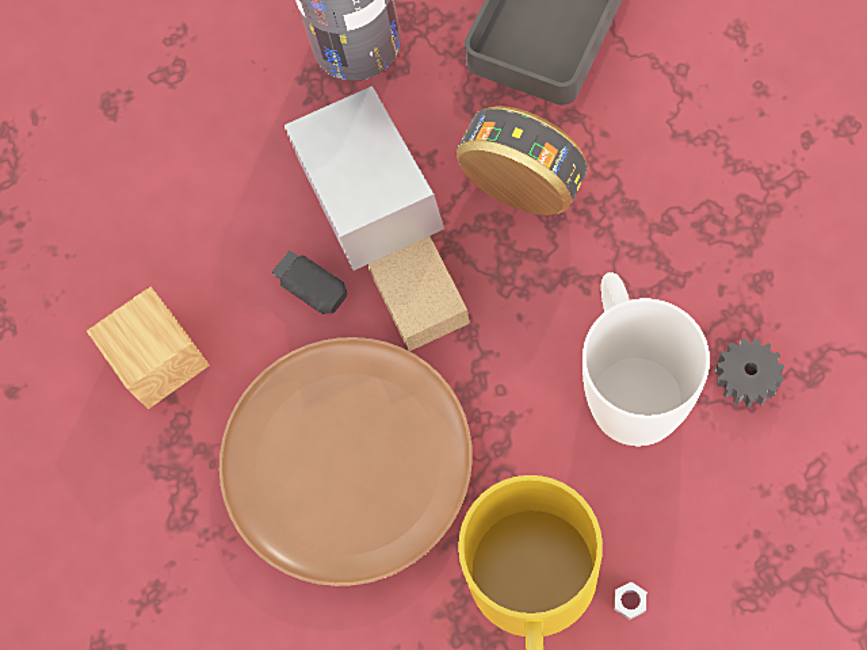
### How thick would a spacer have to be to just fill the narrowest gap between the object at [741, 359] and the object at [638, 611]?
0.14 m.

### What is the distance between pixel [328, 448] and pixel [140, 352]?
0.14 m.

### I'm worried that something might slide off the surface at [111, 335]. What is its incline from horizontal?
0°.

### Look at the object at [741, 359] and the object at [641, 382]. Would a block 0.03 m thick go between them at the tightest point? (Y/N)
N.

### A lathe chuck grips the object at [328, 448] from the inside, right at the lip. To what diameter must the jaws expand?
0.16 m.

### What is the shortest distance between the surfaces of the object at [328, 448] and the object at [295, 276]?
0.02 m.

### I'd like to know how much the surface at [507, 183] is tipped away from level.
90°.

